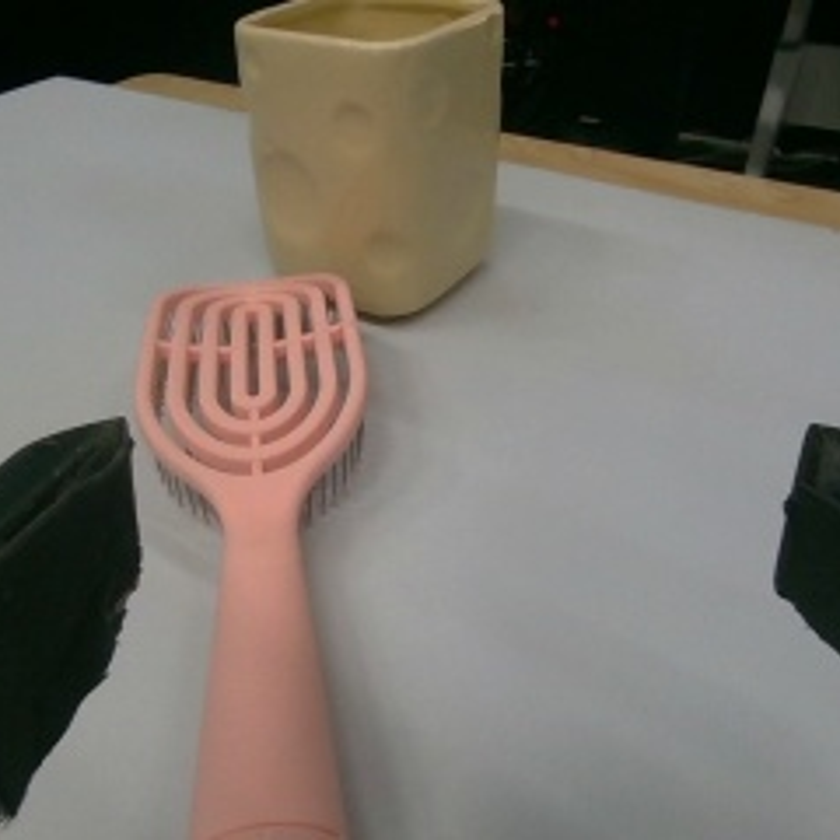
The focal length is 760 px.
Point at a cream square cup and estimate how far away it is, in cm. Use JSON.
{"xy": [369, 75], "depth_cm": 25.1}
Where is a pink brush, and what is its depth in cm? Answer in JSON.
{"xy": [250, 400], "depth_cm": 23.6}
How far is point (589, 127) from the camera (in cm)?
172.7
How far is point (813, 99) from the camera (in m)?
1.439
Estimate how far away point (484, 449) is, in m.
0.259
